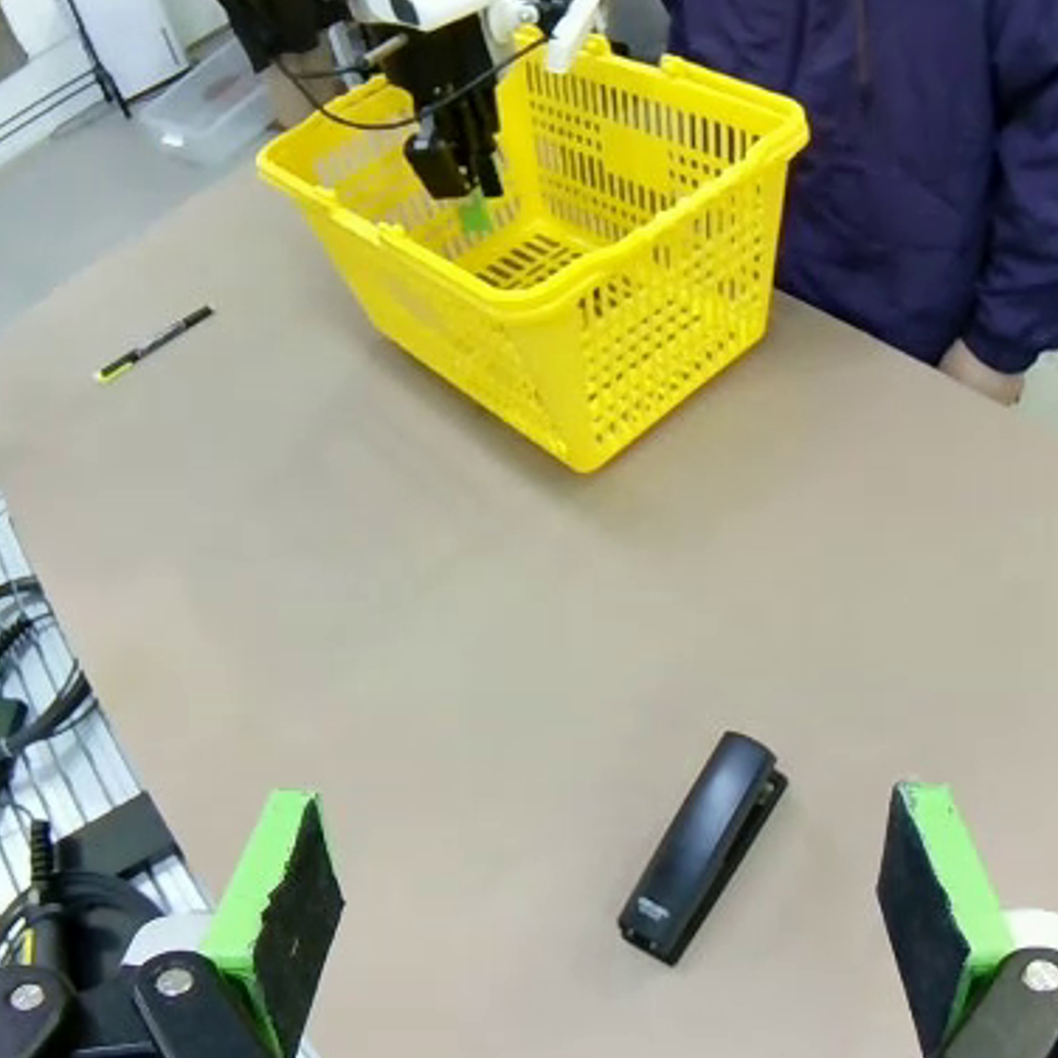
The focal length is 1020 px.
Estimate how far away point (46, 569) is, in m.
0.75
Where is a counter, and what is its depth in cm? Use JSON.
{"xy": [541, 668], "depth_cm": 61.0}
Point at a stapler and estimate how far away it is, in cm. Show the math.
Pixel: (707, 848)
Endpoints: (640, 950), (762, 747)
Span in the image = sqrt((762 - 640)**2 + (950 - 747)**2) = 237 px
Actual span ~ 11.7 cm
Depth = focal length * actual span / span in the image = 1020 * 11.7 / 237 = 50.4 cm
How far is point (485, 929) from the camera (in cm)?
50.7
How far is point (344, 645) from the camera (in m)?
0.65
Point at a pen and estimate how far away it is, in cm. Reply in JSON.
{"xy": [150, 344], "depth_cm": 93.1}
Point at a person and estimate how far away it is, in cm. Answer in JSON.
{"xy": [904, 46], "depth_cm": 61.0}
